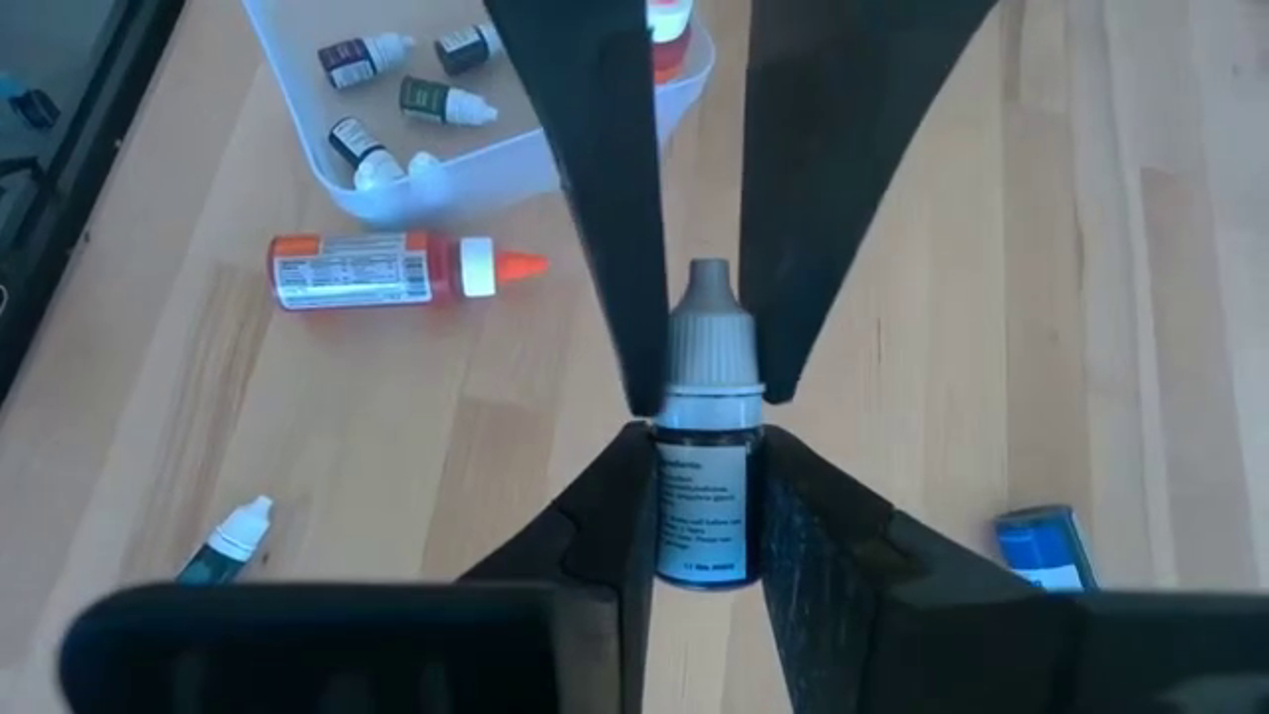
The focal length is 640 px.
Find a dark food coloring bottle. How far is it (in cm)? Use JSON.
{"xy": [706, 423], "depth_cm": 9.3}
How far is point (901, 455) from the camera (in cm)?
32.6
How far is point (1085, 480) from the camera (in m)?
0.336
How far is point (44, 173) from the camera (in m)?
0.300
